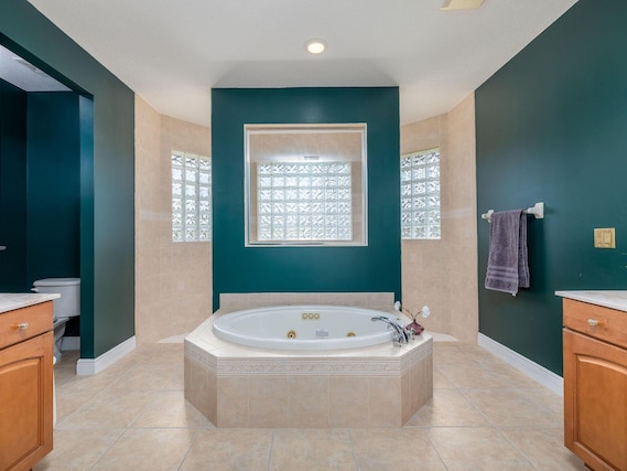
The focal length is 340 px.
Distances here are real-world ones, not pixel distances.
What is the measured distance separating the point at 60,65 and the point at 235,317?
2.18m

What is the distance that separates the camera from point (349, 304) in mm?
3139

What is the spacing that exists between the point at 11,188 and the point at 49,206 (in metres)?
0.33

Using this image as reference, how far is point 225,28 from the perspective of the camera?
231 cm

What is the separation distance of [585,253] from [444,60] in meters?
1.77

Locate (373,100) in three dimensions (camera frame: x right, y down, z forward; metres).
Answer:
(0.56, -1.27, 3.22)

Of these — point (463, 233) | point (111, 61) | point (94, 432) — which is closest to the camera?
point (94, 432)

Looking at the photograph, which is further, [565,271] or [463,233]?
[463,233]

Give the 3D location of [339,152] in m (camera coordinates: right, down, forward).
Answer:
(0.25, -0.80, 3.28)

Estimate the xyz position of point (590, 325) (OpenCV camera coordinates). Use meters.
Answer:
(1.15, 0.38, 1.44)

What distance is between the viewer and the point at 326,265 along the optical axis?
10.4 ft

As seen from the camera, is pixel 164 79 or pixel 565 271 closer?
pixel 565 271

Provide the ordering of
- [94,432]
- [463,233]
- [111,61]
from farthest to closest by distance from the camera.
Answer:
[463,233] → [111,61] → [94,432]

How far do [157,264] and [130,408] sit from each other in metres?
1.88

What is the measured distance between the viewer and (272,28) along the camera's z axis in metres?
2.33

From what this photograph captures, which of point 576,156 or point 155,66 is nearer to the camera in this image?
point 576,156

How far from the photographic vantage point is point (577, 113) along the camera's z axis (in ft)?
7.14

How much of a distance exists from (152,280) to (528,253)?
3539mm

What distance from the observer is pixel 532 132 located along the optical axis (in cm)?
258

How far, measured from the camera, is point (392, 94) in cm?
322

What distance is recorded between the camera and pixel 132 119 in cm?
325

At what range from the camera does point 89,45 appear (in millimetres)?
2472

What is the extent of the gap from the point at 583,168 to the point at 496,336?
163 centimetres
